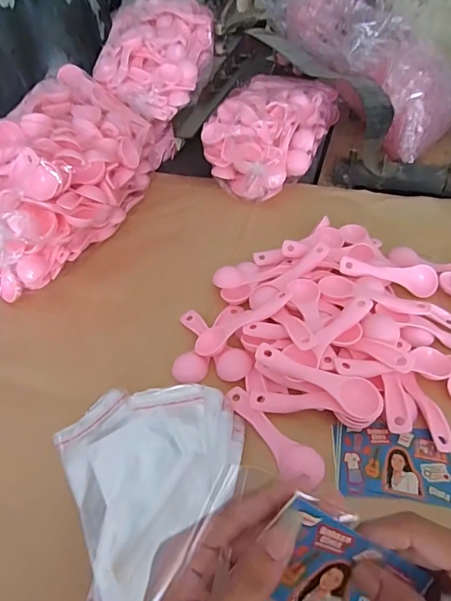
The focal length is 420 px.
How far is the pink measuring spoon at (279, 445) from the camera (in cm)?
36.9
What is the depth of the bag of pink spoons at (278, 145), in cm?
66.3
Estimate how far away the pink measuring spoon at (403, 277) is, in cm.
46.3
